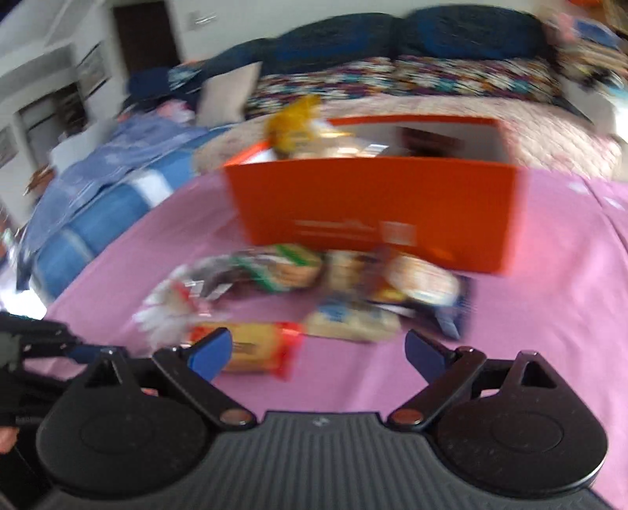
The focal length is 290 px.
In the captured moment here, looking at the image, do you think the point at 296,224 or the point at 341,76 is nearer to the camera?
the point at 296,224

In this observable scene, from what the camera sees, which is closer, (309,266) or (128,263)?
(309,266)

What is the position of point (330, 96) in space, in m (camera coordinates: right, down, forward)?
(0.029, -0.698, 1.101)

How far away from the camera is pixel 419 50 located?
1.064 metres

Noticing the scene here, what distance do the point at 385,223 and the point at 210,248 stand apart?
23.5 cm

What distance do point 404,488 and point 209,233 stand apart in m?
0.412

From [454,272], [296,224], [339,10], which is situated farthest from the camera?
[339,10]

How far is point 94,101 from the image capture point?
94.95 inches

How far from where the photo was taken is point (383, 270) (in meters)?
0.223

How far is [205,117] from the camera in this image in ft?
4.648

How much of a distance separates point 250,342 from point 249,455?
0.461 ft

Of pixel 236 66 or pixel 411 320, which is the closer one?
pixel 411 320

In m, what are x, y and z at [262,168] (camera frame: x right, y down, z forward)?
(-0.057, -0.088, 0.261)

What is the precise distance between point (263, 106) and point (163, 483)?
4.686 ft

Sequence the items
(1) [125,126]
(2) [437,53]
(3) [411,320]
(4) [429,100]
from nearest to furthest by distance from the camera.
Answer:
(3) [411,320] → (4) [429,100] → (2) [437,53] → (1) [125,126]

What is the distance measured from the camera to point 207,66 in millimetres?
1546

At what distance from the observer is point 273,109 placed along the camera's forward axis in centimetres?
118.7

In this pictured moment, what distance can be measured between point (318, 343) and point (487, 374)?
15.4 cm

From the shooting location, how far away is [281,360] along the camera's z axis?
0.605 feet

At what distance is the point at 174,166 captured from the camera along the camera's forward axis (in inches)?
38.89

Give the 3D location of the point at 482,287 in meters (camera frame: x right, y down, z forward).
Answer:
(0.134, 0.022, 0.222)

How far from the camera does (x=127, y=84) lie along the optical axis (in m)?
1.298

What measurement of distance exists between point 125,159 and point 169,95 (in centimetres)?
64.2
